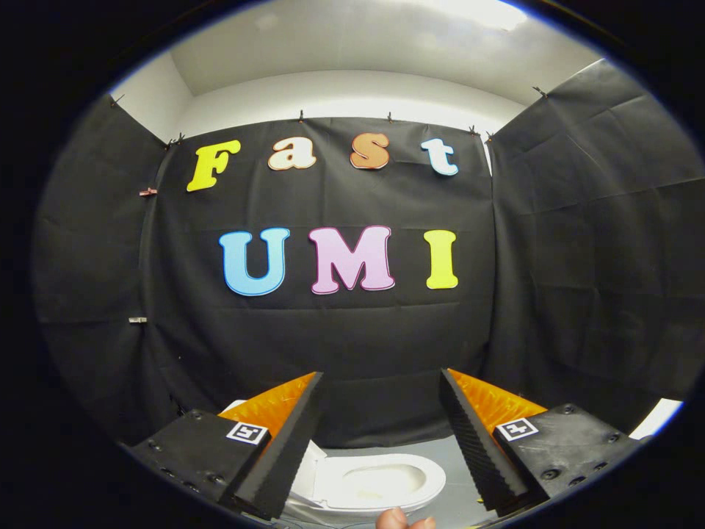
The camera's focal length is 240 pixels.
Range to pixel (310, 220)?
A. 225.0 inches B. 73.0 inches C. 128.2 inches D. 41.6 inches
D
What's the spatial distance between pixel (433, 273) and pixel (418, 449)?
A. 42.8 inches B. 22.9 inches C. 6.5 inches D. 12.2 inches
A
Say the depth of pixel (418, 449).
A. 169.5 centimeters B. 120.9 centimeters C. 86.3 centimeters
C
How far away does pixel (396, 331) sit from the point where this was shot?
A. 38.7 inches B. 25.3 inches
A
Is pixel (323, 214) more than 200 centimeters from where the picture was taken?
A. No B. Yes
A
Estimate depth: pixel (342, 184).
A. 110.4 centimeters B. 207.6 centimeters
A
